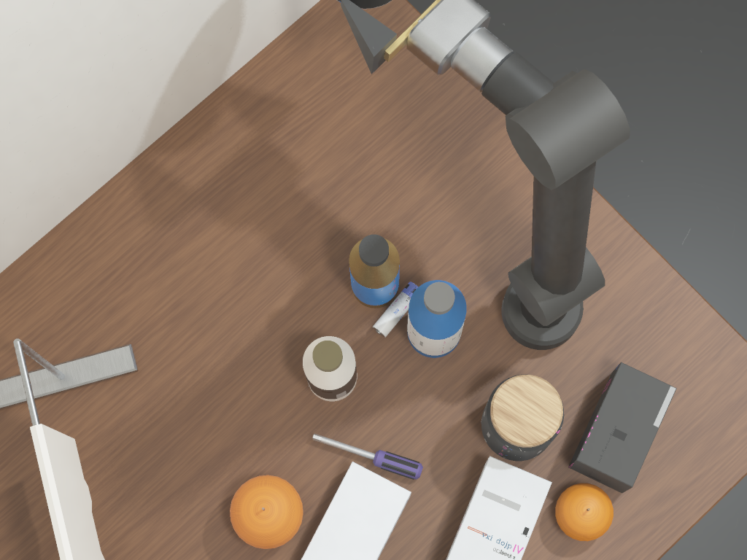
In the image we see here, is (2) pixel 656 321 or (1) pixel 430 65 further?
(2) pixel 656 321

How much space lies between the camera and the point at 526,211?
1.660m

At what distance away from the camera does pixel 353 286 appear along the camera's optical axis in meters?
1.594

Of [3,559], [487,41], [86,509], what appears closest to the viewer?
[487,41]

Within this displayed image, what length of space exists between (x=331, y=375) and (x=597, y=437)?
281mm

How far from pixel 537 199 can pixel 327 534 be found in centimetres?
47.2

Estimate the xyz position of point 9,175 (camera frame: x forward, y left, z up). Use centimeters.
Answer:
(146.8, 35.7, 10.3)

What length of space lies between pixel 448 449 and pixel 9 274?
20.43 inches

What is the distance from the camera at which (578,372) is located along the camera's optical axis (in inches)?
63.69

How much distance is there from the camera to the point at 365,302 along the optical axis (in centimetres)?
162.0

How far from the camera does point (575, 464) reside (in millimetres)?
1549

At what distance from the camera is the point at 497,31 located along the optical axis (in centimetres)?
238.0

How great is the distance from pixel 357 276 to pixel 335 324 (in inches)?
4.79

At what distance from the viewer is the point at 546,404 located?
149.4 cm

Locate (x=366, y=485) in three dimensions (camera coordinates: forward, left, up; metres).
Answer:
(1.552, 0.007, -0.214)

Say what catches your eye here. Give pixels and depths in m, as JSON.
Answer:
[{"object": "screwdriver", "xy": [380, 459], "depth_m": 1.580}, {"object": "box", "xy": [622, 428], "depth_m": 1.532}]

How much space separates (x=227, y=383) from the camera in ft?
5.310

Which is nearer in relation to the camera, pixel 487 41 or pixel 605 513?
pixel 487 41
